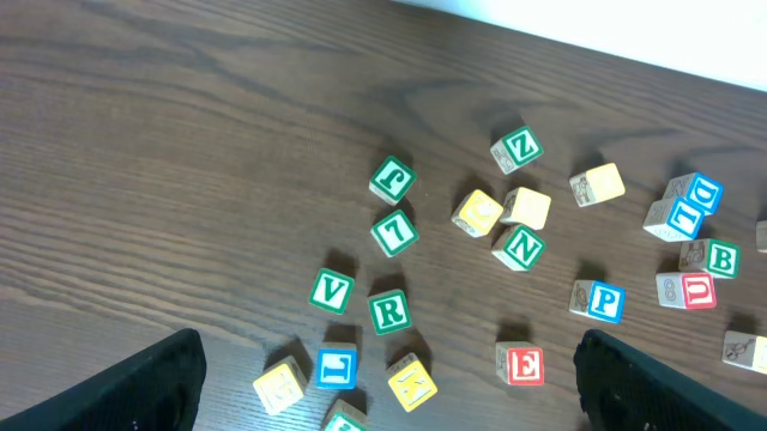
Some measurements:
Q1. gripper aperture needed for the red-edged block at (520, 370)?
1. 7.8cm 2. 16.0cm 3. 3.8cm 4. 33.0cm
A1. 3

